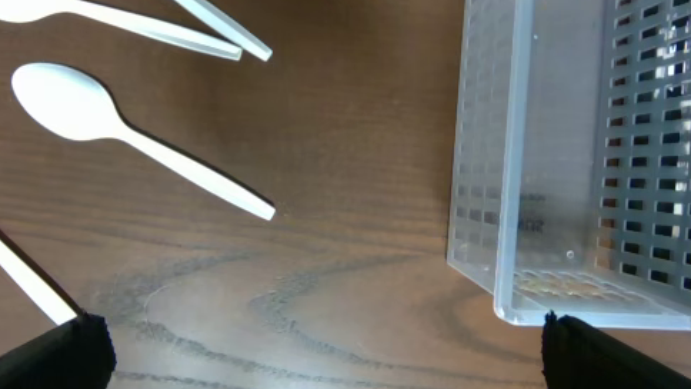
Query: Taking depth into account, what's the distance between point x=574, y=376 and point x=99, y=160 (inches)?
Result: 10.2 in
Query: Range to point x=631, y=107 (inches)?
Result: 11.9 in
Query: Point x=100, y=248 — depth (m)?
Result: 0.265 m
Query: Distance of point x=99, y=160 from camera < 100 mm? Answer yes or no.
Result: No
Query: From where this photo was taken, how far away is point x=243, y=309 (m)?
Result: 0.284 m
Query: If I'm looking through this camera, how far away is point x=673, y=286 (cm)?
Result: 26.7 cm
